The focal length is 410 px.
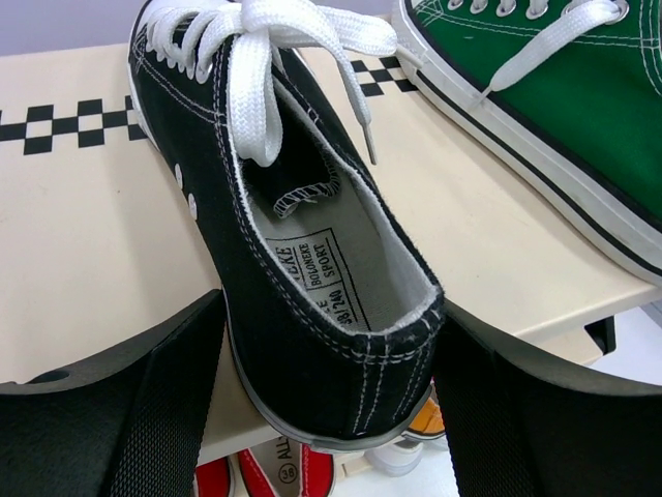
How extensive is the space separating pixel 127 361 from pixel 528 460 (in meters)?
0.080

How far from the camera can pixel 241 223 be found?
0.096 m

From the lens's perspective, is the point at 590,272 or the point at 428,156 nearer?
the point at 590,272

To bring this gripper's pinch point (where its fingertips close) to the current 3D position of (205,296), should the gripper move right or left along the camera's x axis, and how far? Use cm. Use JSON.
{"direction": "left", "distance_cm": 4.0}

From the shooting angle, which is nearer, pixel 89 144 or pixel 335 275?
pixel 335 275

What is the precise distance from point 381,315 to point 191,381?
0.187 feet

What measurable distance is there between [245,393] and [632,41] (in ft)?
0.659

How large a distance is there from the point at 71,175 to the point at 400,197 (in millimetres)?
157

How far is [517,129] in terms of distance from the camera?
0.196 meters

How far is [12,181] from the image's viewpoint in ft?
0.611

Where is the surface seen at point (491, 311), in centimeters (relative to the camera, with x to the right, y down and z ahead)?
(6.3, 2.4, 16.0)

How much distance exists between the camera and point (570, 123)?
7.01 inches

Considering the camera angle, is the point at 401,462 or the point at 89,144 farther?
the point at 401,462

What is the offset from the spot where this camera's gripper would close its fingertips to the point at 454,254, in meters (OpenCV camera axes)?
(0.056, -0.017, 0.026)

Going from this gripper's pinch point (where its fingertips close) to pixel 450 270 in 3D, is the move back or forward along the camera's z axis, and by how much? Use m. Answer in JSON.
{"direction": "forward", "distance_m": 0.021}

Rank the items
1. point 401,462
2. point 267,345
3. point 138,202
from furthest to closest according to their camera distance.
1. point 401,462
2. point 138,202
3. point 267,345

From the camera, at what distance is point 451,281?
0.548 ft

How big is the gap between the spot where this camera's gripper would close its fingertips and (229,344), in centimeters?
3.7

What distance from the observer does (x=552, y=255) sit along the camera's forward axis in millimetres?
178

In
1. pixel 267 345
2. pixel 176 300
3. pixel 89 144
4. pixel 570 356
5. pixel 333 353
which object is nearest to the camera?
pixel 333 353

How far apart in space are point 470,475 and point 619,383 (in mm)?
53

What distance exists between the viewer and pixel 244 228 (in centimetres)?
9.5

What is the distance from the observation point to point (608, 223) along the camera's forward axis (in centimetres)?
17.2

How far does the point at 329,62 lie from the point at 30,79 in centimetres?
17.2

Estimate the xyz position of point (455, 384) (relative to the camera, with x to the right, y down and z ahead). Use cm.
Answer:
(3.4, 3.7, 11.2)

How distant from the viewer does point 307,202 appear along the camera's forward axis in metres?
0.143

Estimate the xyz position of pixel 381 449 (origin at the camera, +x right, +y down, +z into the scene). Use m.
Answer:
(0.055, 0.222, 0.451)
